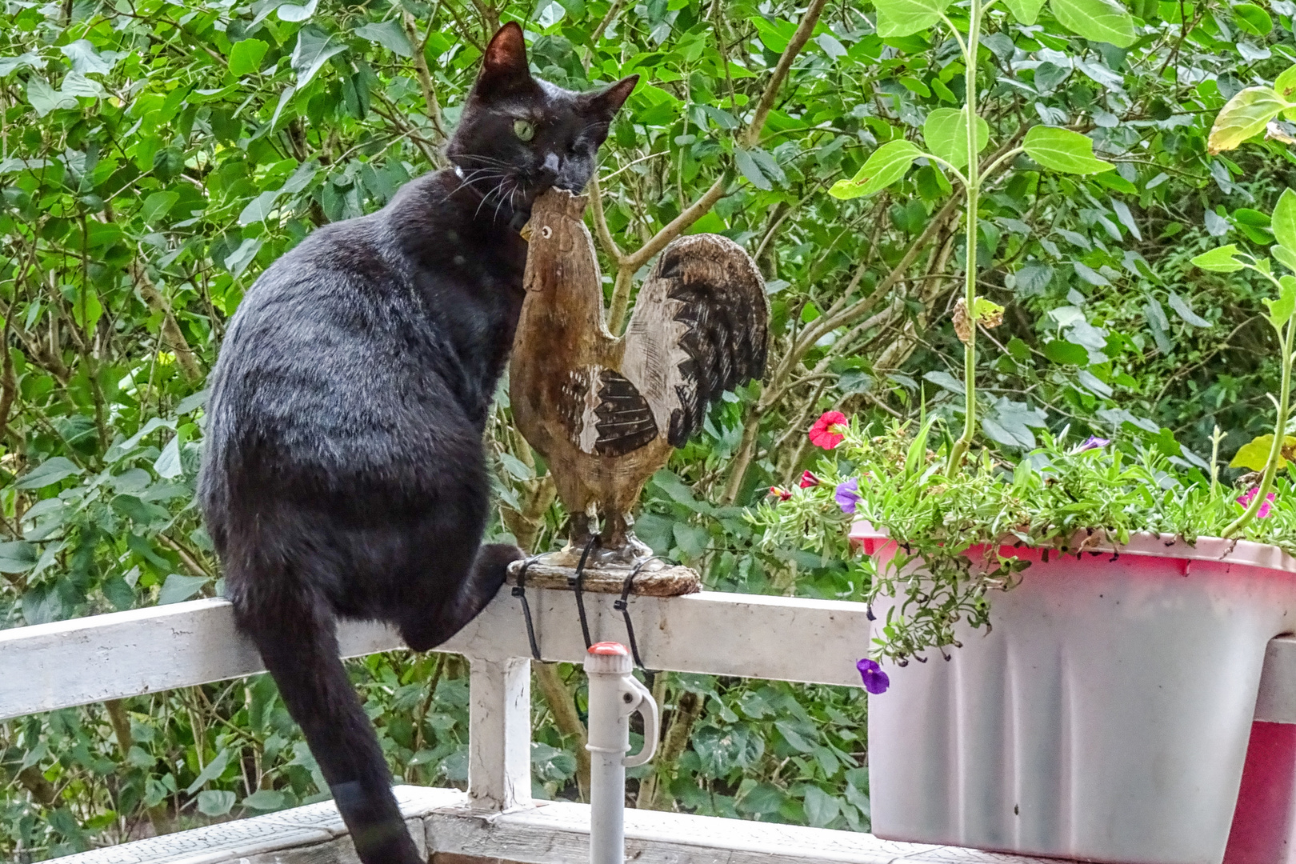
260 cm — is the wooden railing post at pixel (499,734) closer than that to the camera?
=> Yes
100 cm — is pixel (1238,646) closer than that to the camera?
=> No
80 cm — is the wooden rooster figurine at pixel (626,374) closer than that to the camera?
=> No
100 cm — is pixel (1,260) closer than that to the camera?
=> No
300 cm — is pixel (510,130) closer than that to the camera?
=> Yes
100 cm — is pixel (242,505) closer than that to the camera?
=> No
